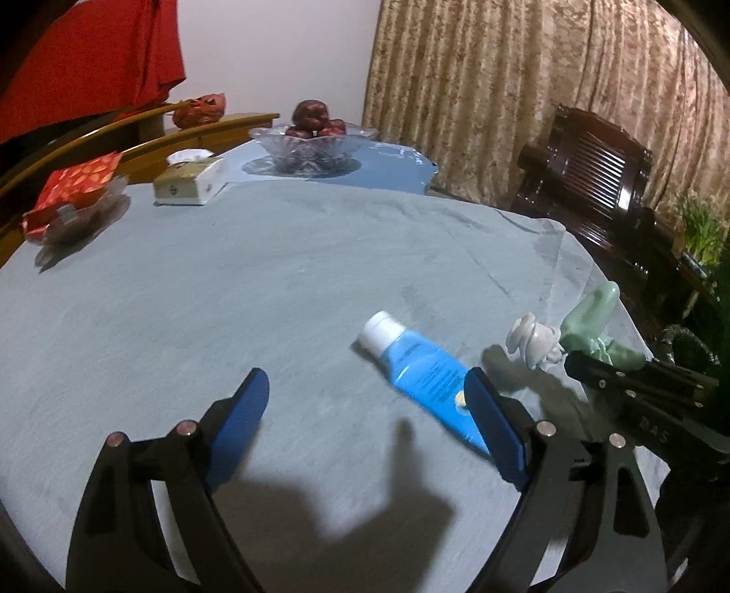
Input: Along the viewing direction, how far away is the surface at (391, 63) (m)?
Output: ~1.711 m
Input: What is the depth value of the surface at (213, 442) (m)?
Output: ~0.063 m
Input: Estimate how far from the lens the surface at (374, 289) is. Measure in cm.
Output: ~25.5 cm
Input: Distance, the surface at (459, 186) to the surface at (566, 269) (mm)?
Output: ~1946 mm
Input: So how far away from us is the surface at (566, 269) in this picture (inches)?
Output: ~12.2 in
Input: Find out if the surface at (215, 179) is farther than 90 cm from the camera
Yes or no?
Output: no
